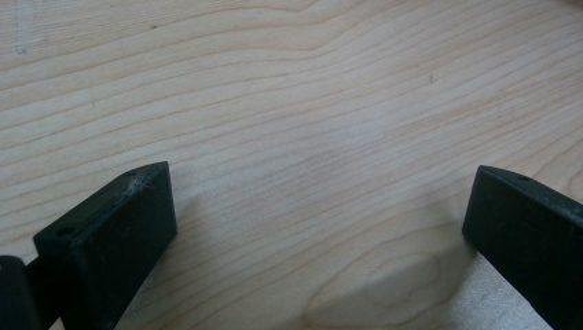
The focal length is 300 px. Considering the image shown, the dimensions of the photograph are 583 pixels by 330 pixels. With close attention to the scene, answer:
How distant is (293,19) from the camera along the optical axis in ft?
0.449

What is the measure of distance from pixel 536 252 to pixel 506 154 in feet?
0.200

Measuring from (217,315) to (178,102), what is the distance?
79 millimetres

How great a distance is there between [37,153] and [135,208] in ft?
0.236

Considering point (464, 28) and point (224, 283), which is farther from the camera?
point (464, 28)

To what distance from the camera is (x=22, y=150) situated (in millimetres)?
110

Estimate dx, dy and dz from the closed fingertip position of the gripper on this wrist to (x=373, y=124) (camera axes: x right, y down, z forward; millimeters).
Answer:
(22, -23, 1)

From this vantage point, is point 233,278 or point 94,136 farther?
point 94,136

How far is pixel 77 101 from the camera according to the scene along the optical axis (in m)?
0.118

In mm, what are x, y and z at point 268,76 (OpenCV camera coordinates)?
(-9, -37, 124)

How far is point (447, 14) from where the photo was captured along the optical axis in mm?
139

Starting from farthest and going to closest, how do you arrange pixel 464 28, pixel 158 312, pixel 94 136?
pixel 464 28 → pixel 94 136 → pixel 158 312

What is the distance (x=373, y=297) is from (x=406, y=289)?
11 millimetres

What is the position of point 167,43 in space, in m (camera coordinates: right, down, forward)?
(-0.055, -0.054, 0.131)

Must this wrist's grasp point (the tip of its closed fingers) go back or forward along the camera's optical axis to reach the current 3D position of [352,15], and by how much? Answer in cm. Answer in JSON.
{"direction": "forward", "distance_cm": 2.5}

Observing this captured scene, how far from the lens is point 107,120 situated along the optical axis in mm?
115

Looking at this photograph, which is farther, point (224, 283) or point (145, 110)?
point (145, 110)

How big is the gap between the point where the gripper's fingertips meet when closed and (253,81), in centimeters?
4.9

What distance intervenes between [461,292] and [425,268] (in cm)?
1.2

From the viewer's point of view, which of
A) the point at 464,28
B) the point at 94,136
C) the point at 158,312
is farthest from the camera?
the point at 464,28

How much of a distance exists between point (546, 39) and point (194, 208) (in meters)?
0.166

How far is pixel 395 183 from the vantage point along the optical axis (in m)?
0.104

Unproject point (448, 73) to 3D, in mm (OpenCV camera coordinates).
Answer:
(66, -39, 125)

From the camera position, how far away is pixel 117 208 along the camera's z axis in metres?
0.063

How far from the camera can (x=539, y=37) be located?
0.435ft

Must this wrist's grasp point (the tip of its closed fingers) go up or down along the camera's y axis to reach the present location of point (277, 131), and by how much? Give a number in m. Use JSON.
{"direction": "up", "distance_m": 0.020}

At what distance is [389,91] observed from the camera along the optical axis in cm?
12.1
